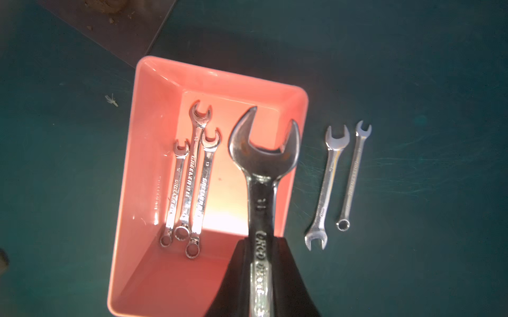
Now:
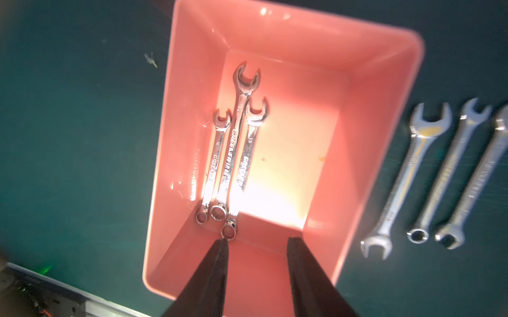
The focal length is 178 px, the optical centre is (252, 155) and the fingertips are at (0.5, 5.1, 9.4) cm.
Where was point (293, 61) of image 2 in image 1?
[237, 99]
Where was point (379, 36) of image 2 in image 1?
[286, 88]
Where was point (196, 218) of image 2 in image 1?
[161, 241]
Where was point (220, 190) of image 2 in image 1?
[182, 212]
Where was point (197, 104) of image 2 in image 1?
[157, 137]
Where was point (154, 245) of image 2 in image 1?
[118, 273]
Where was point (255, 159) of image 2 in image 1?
[212, 180]
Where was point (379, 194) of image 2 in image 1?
[313, 196]
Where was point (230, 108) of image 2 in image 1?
[188, 138]
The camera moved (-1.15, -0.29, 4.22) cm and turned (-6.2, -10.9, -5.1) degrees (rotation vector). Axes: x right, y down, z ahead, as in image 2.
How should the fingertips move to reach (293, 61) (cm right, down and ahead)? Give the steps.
Match in image 1: (237, 99)
Lens distortion: small
With the camera's turn undone = (237, 99) rotated by (6.2, 10.9, 5.1) degrees = (277, 77)
Parallax in x = 277 − 293 = -16 px
Pixels from centre = 277 − 252 = 25 px
Depth = (focal length × move right − pixels from centre × move ahead) / parallax = (178 × (-1.15) − 25 × 4.22) / (-16) = (-204.7 − 105.5) / (-16) = -310.2 / (-16) = 19.4 cm
Right of the camera ≈ 4.5 cm
Down from the camera ≈ -9.5 cm
From the fingertips = (right, down, depth) − fingertips = (4.5, -9.5, 19.4) − (0.5, 5.1, 9.4) = (4.0, -14.6, 10.0) cm
Would closing now pinch that exact spot? no
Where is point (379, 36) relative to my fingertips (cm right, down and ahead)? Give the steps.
Match in image 1: (286, 88)
Lens distortion: small
With the camera's turn undone = (286, 88) rotated by (6.2, 10.9, 5.1) degrees = (333, 65)
Parallax in x = 333 − 379 = -46 px
Pixels from centre = 333 − 252 = 81 px
Depth = (focal length × move right − pixels from centre × move ahead) / parallax = (178 × (-1.15) − 81 × 4.22) / (-46) = (-204.7 − 341.82) / (-46) = -546.52 / (-46) = 11.9 cm
Right of the camera ≈ 8.5 cm
Down from the camera ≈ -7.4 cm
From the fingertips = (right, down, depth) − fingertips = (8.5, -7.4, 11.9) − (0.5, 5.1, 9.4) = (8.0, -12.5, 2.5) cm
Would closing now pinch that exact spot? no
